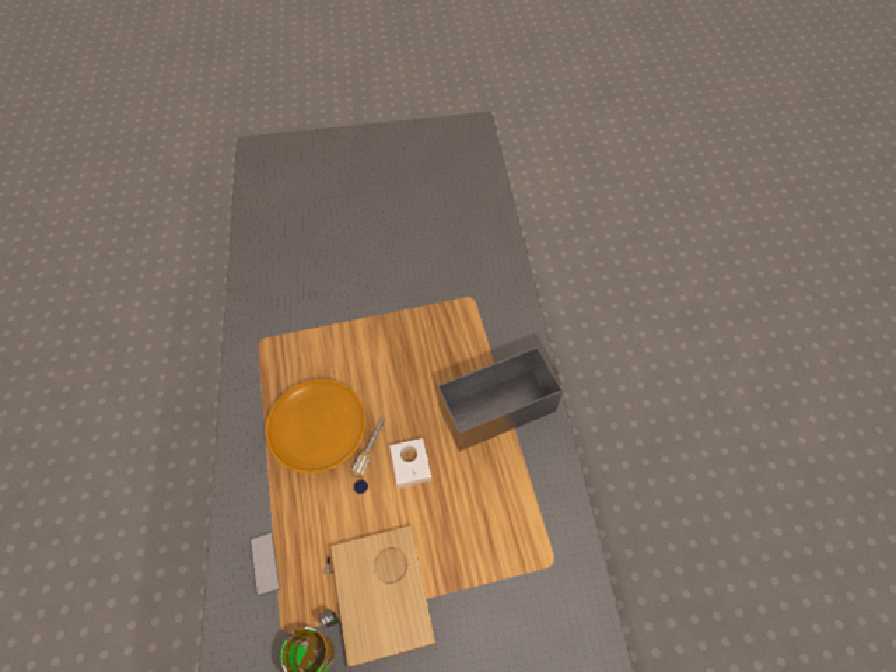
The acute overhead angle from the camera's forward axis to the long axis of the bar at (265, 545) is 15 deg.
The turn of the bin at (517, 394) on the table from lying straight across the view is 23 deg.
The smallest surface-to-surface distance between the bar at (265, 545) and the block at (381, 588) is 78 mm.
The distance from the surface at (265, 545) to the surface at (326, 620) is 149 mm.
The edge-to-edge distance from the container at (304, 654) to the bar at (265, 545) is 70 mm.
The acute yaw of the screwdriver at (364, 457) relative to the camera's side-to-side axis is 68 deg.
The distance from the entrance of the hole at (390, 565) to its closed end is 11 mm.
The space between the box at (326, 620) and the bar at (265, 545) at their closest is 75 mm.
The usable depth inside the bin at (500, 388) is 76 mm.
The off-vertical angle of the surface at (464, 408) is 90 deg.
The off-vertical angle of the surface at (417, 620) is 90 deg.
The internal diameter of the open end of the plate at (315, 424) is 147 mm.
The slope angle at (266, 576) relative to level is 0 deg.
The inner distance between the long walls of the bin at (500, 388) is 77 mm.
